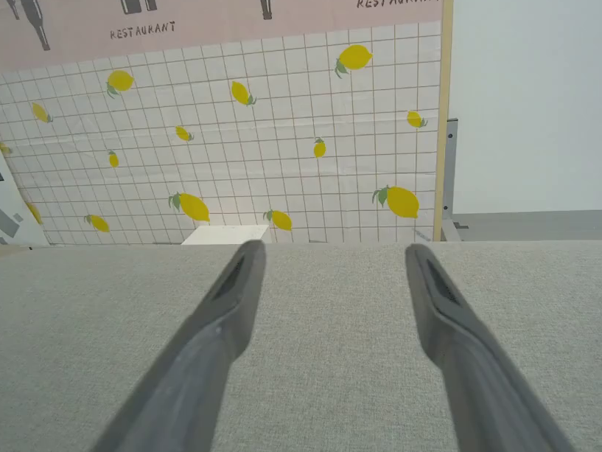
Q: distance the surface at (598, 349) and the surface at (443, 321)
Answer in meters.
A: About 0.28 m
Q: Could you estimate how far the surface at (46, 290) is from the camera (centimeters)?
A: About 46 cm
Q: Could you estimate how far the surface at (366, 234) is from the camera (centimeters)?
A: About 100 cm
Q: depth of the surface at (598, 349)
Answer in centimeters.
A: About 26 cm
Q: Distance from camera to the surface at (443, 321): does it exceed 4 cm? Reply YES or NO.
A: YES
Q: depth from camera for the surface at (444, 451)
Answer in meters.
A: About 0.22 m
